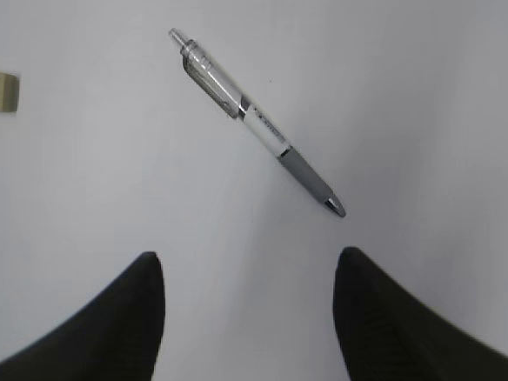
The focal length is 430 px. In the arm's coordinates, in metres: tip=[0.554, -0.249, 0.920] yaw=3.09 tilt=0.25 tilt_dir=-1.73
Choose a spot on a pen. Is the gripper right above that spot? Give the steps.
Pen: at (258, 123)
Going straight down, the gripper lands at: (239, 194)
Offset right in the image ~ 0.011 m
Offset up in the image ~ 0.043 m
Image right, in the arm's axes = (cos(yaw), sin(yaw)) = (cos(3.09), sin(3.09)) = (-0.999, 0.052)
Image up, in the arm's axes = (-sin(yaw), cos(yaw)) = (-0.052, -0.999)
Move = offset right * image right + offset up * image up = 0.011 * (-0.999, 0.052) + 0.043 * (-0.052, -0.999) = (-0.013, -0.042) m
Target = tip + move = (0.554, -0.249) + (-0.013, -0.042) = (0.541, -0.291) m
Distance to move = sqrt((-0.013)**2 + (-0.042)**2) = 0.044 m
Lined up (within 0.02 m)? 0.044 >= 0.02, so no
